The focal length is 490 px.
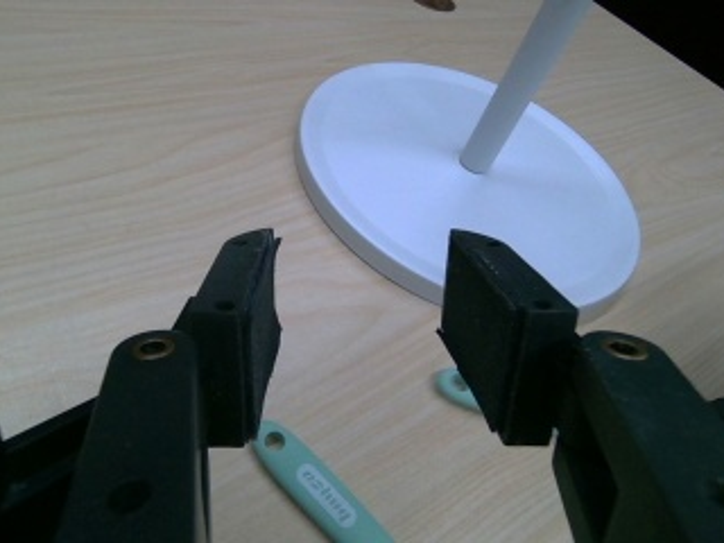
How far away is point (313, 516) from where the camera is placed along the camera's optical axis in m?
0.159

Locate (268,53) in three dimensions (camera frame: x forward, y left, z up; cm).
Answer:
(33.0, 6.4, 14.9)

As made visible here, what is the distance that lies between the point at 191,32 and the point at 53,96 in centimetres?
11.0

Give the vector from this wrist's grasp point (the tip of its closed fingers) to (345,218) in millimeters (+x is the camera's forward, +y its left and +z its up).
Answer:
(130, 6, 21)

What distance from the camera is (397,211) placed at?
0.252 metres

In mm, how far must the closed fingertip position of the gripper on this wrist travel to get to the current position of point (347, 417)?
100

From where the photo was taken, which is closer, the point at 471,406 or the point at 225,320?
the point at 225,320

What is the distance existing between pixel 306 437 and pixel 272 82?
22.8 cm

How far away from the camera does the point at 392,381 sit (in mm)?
203

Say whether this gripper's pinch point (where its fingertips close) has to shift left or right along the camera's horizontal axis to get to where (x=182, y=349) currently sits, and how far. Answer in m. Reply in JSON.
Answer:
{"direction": "left", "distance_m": 0.025}

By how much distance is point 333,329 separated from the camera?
0.210m

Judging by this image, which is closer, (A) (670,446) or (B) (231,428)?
(A) (670,446)

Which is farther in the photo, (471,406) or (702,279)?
(702,279)

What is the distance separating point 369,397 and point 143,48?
0.254 metres

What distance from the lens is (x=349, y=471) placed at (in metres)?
0.175

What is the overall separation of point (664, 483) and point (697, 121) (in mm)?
508

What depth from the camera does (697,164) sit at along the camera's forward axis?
0.402 m

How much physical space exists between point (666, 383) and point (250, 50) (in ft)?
1.071

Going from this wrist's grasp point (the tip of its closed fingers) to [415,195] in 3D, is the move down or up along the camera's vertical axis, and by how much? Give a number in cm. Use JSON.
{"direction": "up", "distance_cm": 3.6}

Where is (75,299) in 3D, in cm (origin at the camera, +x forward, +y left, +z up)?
(18.4, 11.2, -1.1)

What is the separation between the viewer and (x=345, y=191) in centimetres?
24.9

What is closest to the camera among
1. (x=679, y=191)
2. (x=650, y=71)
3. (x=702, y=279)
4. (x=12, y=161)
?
(x=12, y=161)

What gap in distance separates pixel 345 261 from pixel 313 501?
0.364ft

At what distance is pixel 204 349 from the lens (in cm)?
7.8

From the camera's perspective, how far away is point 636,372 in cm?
7.1

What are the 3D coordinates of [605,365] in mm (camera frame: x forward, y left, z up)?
(72, -34, -13)

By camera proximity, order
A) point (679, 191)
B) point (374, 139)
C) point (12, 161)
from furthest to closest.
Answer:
point (679, 191) → point (374, 139) → point (12, 161)
